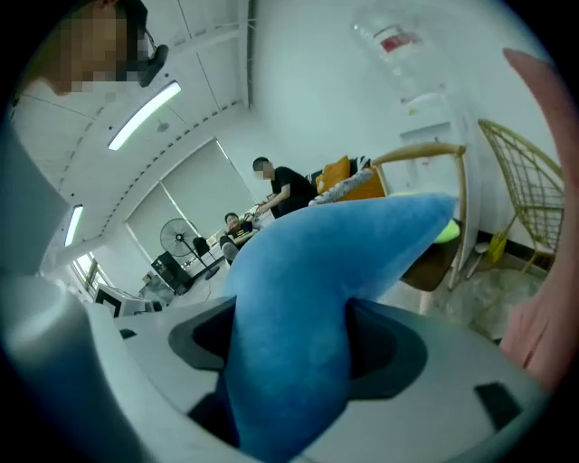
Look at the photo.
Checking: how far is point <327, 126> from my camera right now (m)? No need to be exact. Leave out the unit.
1.1
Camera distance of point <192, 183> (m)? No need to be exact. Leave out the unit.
2.7
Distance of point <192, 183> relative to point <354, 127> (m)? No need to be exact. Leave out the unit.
3.4
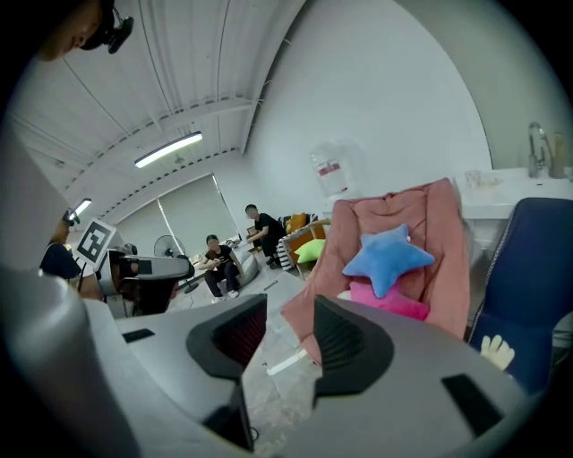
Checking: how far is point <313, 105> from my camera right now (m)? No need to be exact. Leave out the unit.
1.1
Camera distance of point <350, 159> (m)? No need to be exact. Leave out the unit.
1.1
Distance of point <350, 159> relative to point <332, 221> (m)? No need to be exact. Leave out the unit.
0.7
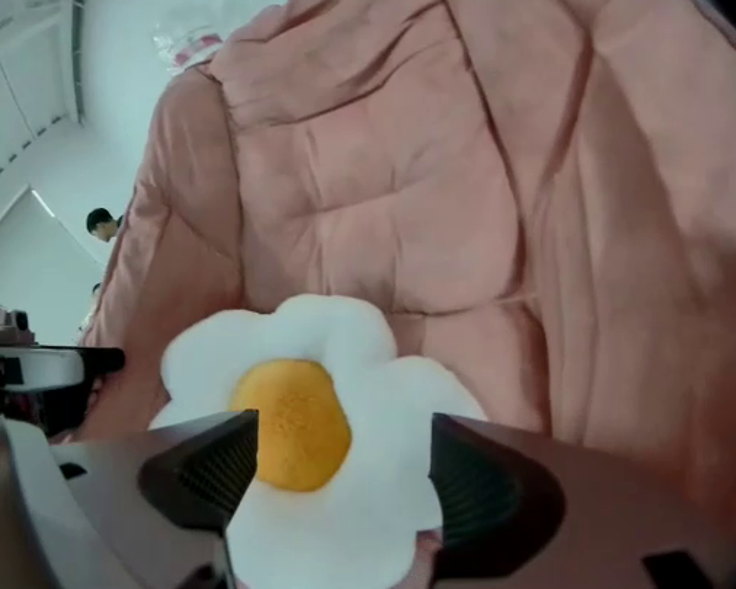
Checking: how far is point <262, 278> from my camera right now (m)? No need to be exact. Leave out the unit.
0.3
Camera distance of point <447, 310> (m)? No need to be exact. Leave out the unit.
0.2
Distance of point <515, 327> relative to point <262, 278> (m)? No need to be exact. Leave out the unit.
0.3
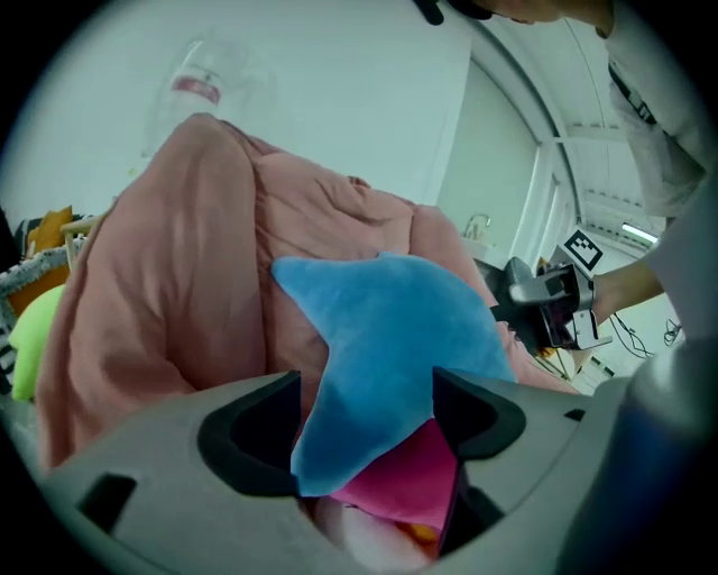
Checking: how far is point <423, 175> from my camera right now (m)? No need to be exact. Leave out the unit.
0.8
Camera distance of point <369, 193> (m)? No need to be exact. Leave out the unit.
0.3
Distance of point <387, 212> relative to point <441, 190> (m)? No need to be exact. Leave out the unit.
0.8
